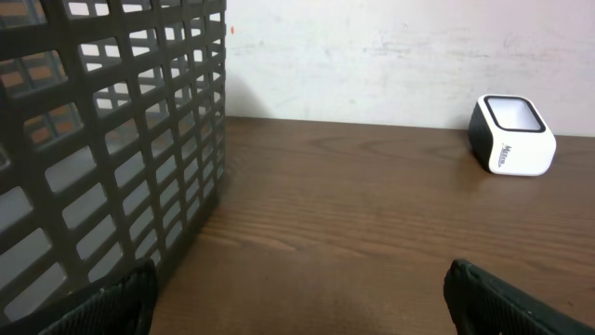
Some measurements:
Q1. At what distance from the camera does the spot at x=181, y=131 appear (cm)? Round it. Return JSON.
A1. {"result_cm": 26}

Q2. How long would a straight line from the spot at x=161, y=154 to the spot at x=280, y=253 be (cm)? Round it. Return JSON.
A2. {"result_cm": 16}

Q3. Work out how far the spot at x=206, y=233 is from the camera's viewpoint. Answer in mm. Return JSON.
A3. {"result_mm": 345}

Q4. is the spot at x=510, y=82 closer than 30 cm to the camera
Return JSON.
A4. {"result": false}

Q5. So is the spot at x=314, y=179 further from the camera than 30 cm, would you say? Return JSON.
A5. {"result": true}

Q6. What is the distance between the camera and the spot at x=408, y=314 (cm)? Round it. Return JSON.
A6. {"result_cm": 26}

